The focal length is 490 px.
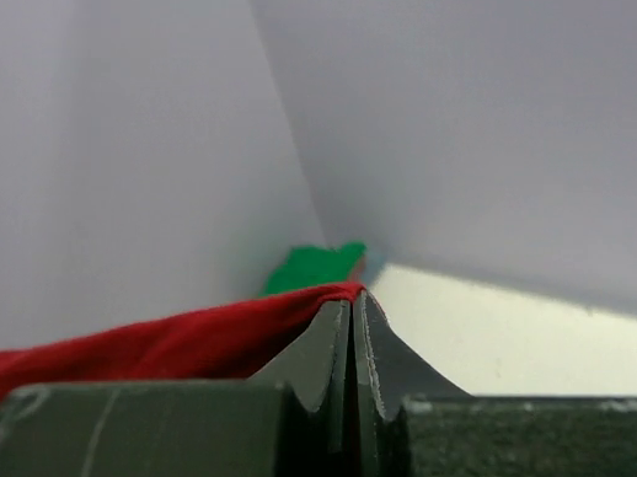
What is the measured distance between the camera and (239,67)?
3.431 feet

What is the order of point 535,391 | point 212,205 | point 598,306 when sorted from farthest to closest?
point 212,205
point 598,306
point 535,391

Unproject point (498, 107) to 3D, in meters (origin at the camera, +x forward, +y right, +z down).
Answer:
(0.780, 0.299, -0.217)

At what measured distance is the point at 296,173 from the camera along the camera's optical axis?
122.5 centimetres

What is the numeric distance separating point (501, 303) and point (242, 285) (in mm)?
579

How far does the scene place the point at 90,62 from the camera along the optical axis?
827 millimetres

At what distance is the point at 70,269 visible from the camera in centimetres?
86.3

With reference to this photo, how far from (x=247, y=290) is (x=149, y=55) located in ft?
1.78

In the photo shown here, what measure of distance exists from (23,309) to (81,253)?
12.3cm

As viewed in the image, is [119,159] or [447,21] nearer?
[447,21]

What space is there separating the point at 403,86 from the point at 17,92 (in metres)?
0.62

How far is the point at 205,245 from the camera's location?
3.473ft

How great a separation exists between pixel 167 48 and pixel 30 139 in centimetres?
29.5

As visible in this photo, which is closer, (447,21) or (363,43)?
(447,21)

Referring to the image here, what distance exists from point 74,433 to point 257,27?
1122mm

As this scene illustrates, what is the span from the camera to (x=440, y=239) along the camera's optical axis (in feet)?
3.41

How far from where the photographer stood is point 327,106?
41.00 inches

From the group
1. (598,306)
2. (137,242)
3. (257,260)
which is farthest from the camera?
(257,260)

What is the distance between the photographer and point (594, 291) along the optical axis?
84.8 cm

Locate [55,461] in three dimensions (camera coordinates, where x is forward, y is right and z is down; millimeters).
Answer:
(32, -17, 14)

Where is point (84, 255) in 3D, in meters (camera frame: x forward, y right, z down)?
(0.877, -0.409, 0.029)

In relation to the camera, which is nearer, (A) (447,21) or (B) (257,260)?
(A) (447,21)

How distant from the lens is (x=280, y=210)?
1205mm
